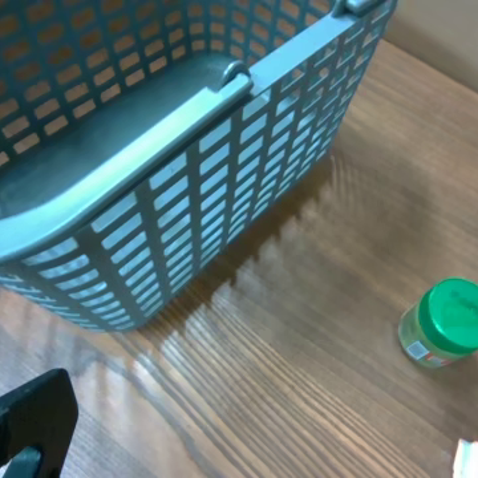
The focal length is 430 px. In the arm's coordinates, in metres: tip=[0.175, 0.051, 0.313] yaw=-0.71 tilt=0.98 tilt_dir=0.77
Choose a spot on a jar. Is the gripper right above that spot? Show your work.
Jar: at (449, 324)
Where the gripper would land: (243, 459)
Gap right in the picture ≈ 0.169 m
Gap up in the picture ≈ 0.103 m
Picture right, in the arm's axes = (cos(yaw), sin(yaw)) = (cos(-0.71), sin(-0.71)) = (0.758, -0.652)
Picture up, in the arm's axes = (-sin(yaw), cos(yaw)) = (0.652, 0.758)
Move = gap right × picture right + gap up × picture up = 0.169 × (0.758, -0.652) + 0.103 × (0.652, 0.758) = (0.195, -0.032) m
Target = tip + move = (0.175, 0.051) + (0.195, -0.032) = (0.370, 0.019) m
Distance to move = √(0.195² + (-0.032)²) = 0.198 m
Lined up (within 0.02 m)? 0.198 ≥ 0.02, so no
